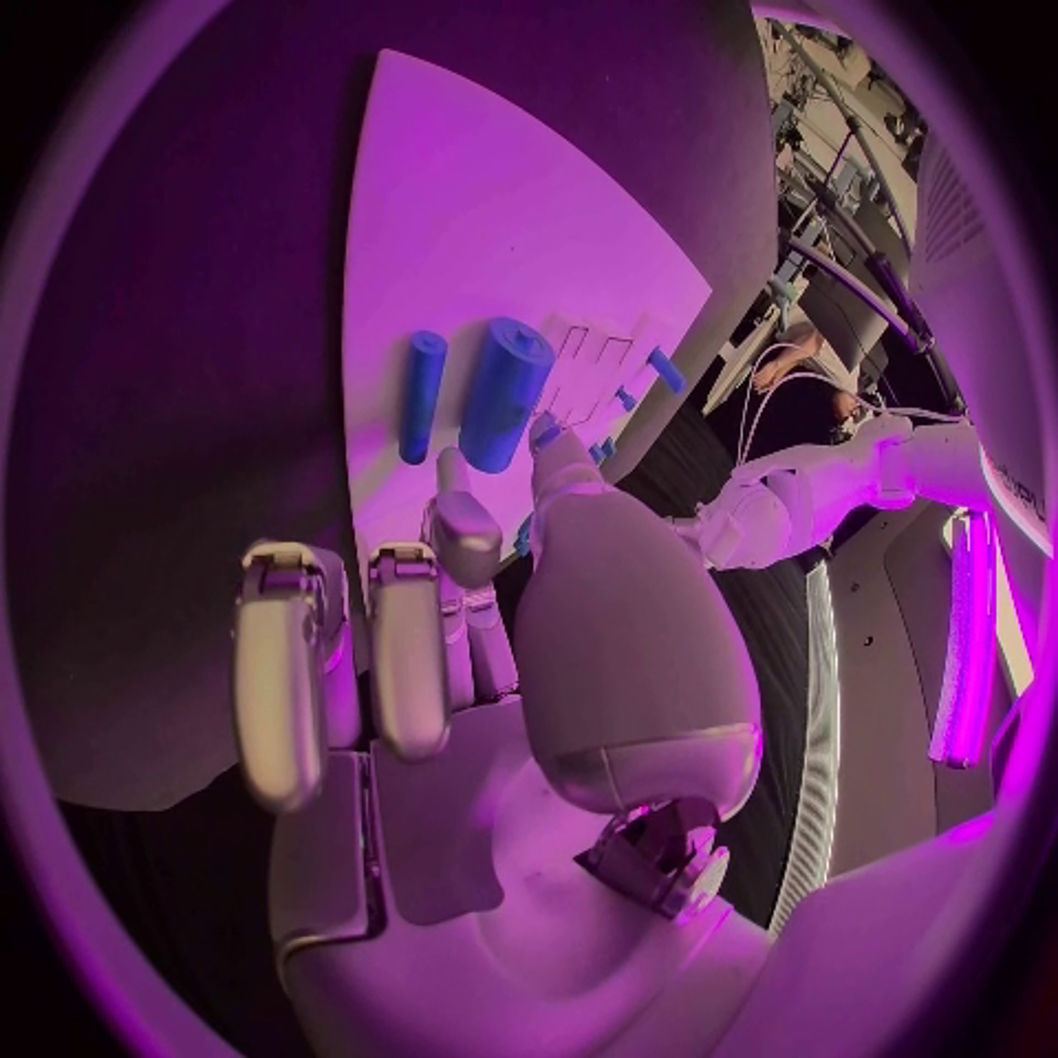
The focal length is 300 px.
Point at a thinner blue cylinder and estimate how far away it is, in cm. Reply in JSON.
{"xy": [422, 395], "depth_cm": 10.7}
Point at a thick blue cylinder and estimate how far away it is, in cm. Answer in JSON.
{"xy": [501, 395], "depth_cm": 12.4}
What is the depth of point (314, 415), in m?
0.096
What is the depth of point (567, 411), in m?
0.204
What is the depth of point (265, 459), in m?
0.089
